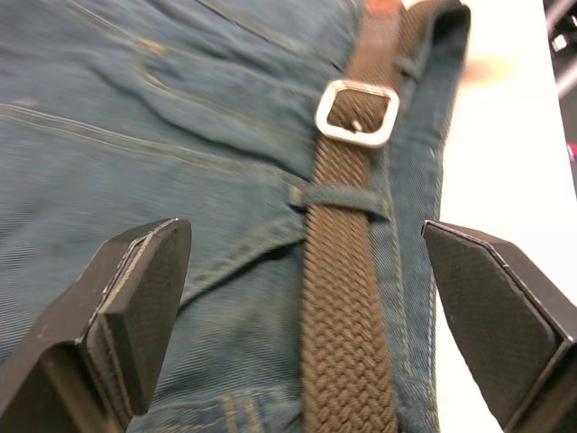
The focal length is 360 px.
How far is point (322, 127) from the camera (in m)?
0.200
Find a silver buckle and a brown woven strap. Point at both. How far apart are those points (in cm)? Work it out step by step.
Silver buckle: at (373, 140), depth ≈ 19.7 cm
Brown woven strap: at (347, 374), depth ≈ 12.5 cm
Offset in the image plane ≈ 10.1 cm
Depth offset = 19.7 - 12.5 = 7.2 cm
Distance = sqrt(offset in the image plane^2 + depth offset^2) = sqrt(10.1^2 + 7.2^2) = 12.4 cm
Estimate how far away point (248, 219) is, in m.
0.173
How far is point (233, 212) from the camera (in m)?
0.175
